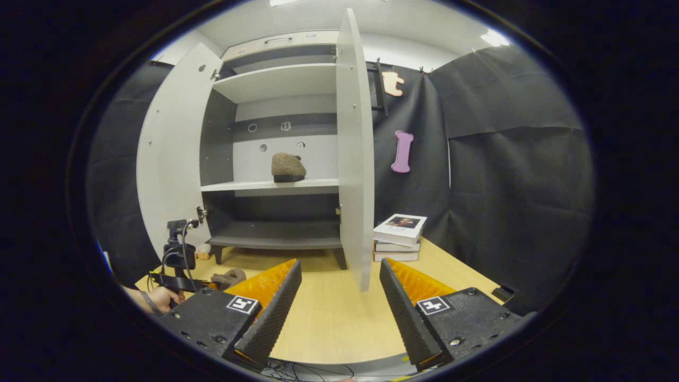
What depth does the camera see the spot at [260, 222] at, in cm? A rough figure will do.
Around 63 cm.
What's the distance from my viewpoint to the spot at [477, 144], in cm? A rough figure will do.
Close to 67 cm.
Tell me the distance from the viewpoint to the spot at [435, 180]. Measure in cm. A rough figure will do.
That's 97 cm.
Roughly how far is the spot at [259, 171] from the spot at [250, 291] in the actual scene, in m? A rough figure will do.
Somewhere around 0.71 m.
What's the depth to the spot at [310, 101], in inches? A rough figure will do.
Close to 26 in.
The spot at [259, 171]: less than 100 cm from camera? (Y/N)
Y
